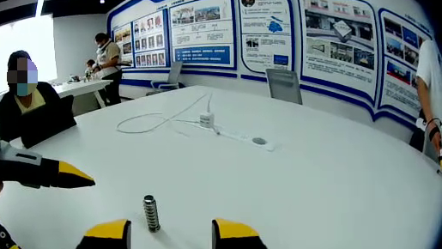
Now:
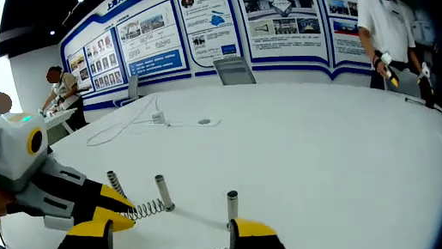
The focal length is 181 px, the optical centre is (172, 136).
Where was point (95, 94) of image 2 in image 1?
[134, 71]
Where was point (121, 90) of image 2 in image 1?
[162, 73]
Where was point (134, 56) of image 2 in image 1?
[182, 42]
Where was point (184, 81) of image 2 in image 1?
[230, 81]
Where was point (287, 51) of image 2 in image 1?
[337, 78]
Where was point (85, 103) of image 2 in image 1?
[123, 77]
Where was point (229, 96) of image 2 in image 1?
[282, 114]
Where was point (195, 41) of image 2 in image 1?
[248, 42]
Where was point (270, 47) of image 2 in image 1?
[322, 69]
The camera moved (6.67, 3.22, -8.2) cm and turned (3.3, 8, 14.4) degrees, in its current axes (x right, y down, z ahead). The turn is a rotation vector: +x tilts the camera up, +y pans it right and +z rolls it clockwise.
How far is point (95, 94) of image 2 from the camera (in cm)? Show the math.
Match in image 1: (134, 71)
Lens distortion: too large to triangulate
Estimated depth ~ 374.2 cm
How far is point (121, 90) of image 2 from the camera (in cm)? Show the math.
Match in image 1: (162, 73)
Lens distortion: small
With the camera's turn undone = (162, 73) rotated by (-3.3, -8, -14.4) degrees = (123, 91)
Disparity in x = 123 - 121 = 2 px, too small to triangulate
Estimated depth ~ 322.7 cm
